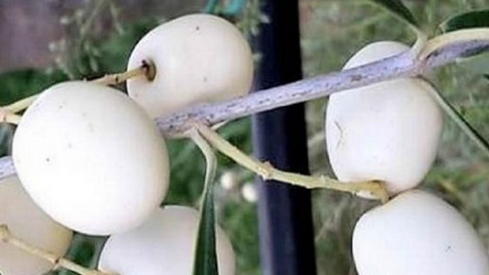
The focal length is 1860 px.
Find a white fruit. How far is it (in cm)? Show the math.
Location: (91, 158)
Edge pixels: (31, 106), (152, 210)
Size in the image = √((152 − 31)² + (210 − 106)²) = 160 px
Physical size ≈ 1.9 cm
Depth = focal length × physical size / size in the image = 1860 × 1.9 / 160 = 22.1 cm
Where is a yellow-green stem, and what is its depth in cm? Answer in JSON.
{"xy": [15, 117], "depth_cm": 23.1}
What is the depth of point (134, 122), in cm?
21.7
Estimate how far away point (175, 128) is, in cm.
23.2
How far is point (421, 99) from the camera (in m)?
0.23
